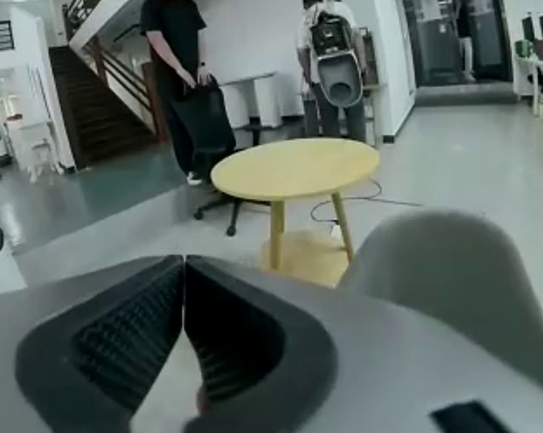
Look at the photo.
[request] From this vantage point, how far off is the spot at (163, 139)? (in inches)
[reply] 144.0 inches
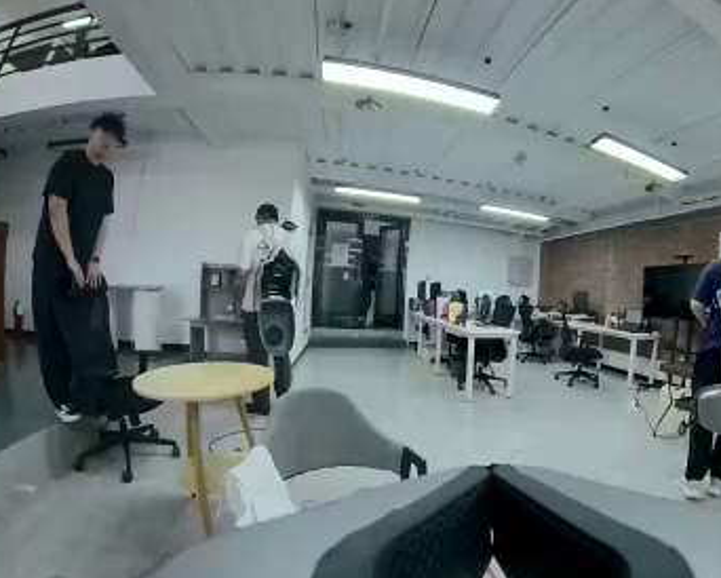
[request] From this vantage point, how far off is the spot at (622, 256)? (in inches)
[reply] 149.3 inches
